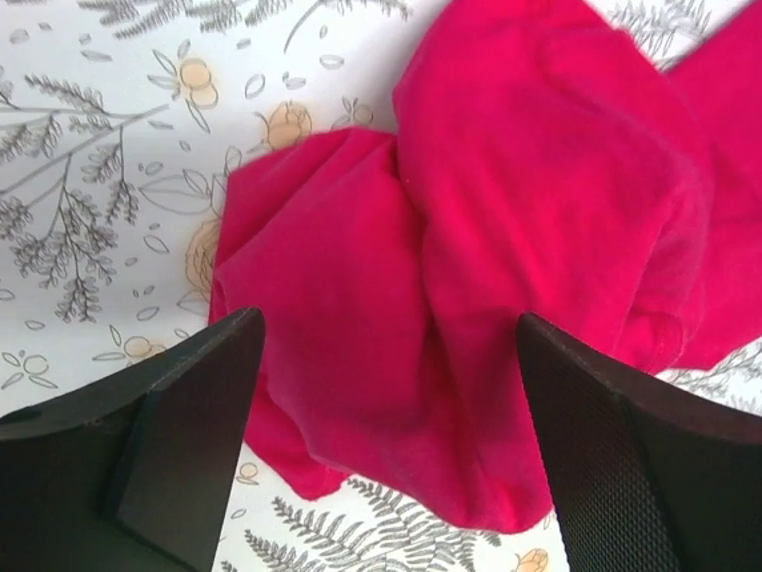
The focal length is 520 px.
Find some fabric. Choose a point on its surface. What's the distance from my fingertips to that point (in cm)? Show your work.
Where the fingertips would meet: pixel (385, 320), depth ≈ 14.9 cm
Fabric: pixel (597, 192), depth ≈ 15.1 cm
Forward = object depth - fingertip depth = 15.1 - 14.9 = 0.2 cm
Right of the fingertips ≈ 6.1 cm
Down from the fingertips ≈ -3.7 cm
Distance = √(forward² + right² + down²) = √(0.2² + 6.1² + (-3.7)²) = 7.1 cm
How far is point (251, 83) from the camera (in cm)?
19.6
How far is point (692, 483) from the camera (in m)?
0.061
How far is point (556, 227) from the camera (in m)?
0.150
